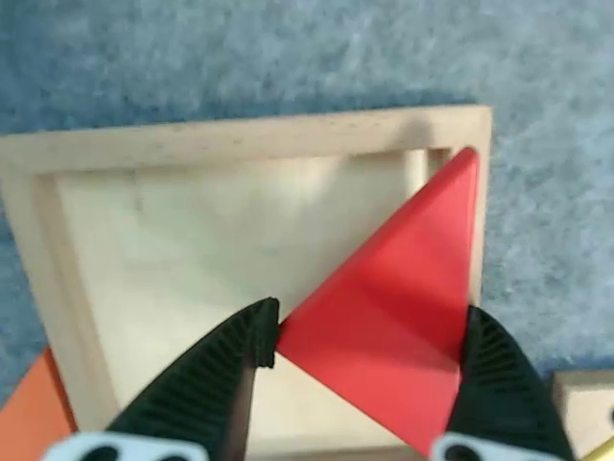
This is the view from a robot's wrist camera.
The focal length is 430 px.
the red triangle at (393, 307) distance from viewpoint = 110 mm
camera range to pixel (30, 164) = 109 mm
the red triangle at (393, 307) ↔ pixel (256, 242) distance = 41 mm
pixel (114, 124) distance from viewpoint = 113 mm
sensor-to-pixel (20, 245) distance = 117 mm
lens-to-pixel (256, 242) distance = 120 mm
